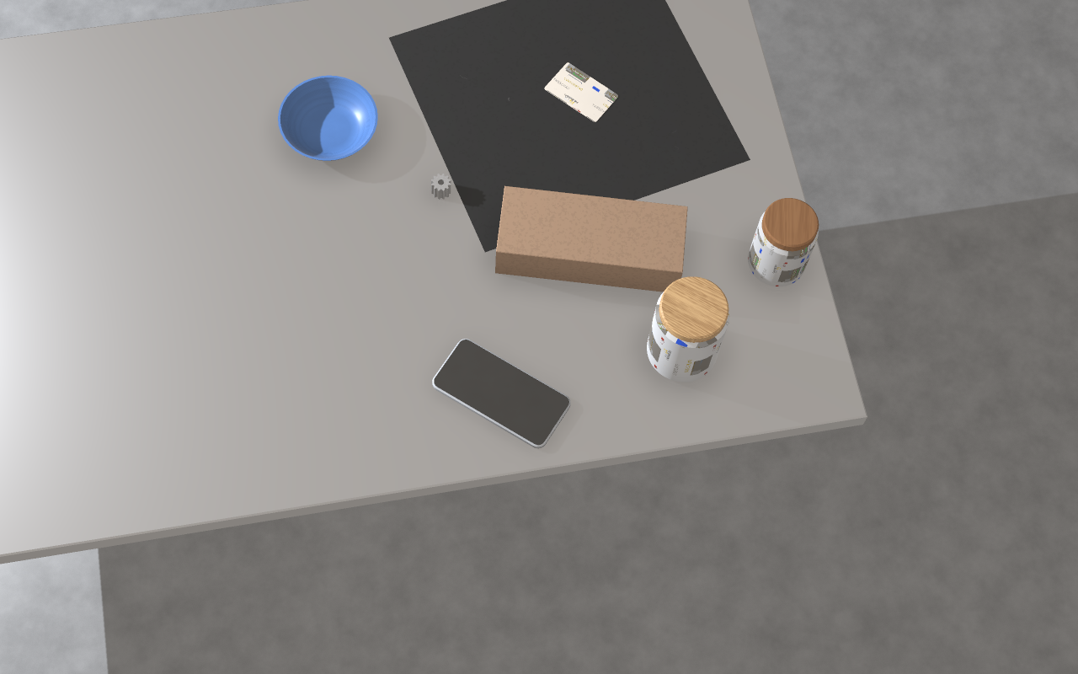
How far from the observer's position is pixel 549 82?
2.238 metres

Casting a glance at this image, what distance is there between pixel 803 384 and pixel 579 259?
0.318 m

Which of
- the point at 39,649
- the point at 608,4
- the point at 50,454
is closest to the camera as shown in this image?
the point at 50,454

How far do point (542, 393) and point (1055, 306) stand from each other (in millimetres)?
1164

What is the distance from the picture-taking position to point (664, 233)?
2083mm

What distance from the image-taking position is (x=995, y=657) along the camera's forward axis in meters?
2.556

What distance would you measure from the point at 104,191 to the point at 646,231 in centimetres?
69.8

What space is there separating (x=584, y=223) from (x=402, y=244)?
235 mm

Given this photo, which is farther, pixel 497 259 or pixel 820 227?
pixel 820 227

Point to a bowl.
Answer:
(328, 118)

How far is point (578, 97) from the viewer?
2.230m

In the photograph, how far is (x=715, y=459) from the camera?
2671 millimetres

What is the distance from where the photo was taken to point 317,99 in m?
2.201

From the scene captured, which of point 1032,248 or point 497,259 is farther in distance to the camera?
point 1032,248

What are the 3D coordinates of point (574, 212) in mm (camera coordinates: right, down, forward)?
(45, -156, 2090)

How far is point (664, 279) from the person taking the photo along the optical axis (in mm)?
2083

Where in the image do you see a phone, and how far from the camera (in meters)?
[501,393], 2.041 meters

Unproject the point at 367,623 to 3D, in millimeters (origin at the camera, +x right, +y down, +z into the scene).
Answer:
(-261, 435, 2538)

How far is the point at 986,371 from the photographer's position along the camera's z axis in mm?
2755
